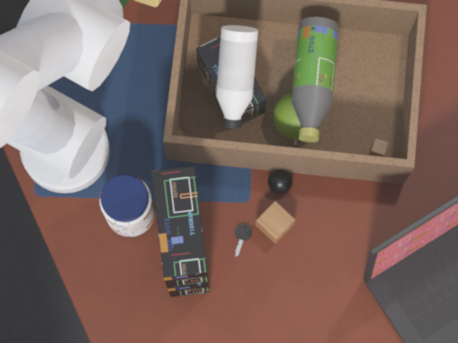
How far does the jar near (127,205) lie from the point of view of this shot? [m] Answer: It's roughly 1.91 m from the lens.
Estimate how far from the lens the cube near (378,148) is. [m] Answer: Its depth is about 2.03 m.
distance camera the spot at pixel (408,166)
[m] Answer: It's about 1.93 m away.
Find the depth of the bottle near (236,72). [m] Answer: 1.92 m from the camera.
